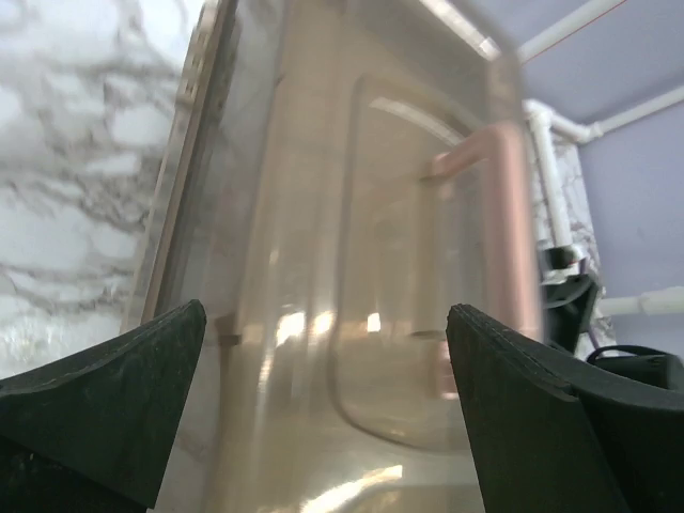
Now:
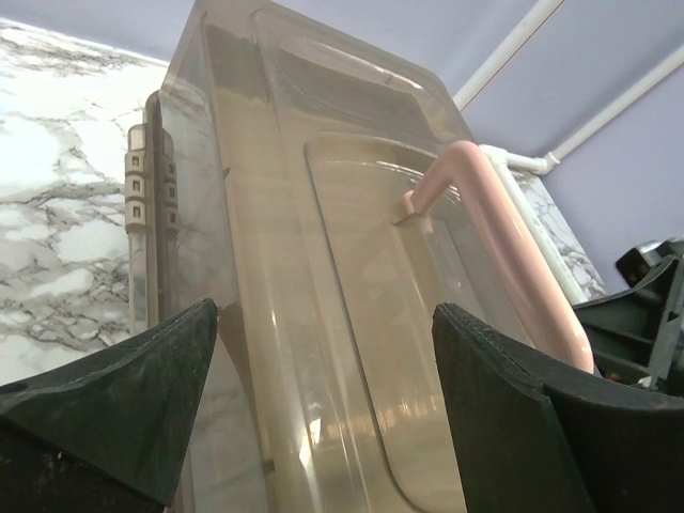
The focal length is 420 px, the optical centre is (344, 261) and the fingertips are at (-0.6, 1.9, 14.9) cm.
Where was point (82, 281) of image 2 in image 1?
[131, 164]
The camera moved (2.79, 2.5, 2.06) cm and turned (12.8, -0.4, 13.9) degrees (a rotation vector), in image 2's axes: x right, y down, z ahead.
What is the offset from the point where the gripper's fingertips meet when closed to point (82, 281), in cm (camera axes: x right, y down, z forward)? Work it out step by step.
Match in image 1: (131, 164)
Lens distortion: small
With the camera's turn undone = (131, 164) rotated by (-12.8, 0.4, -13.9) degrees = (132, 311)
Disparity in x = 132 - 82 = 50 px
Pixels from centre = 132 - 344 = -212 px
Depth = (focal length * move right - pixels from centre * move ahead) / disparity = (420 * 2.79 - (-212) * 2.06) / 50 = (1171.8 - (-436.72)) / 50 = 1608.52 / 50 = 32.2 cm
Right of the camera: about -20.3 cm
Down from the camera: about 1.6 cm
Offset = (right, down, depth) - fingertips = (-20.3, 1.6, 32.2) - (-0.6, 1.9, 14.9) = (-19.7, -0.3, 17.3) cm
If I closed now, would that point be between the fingertips? no
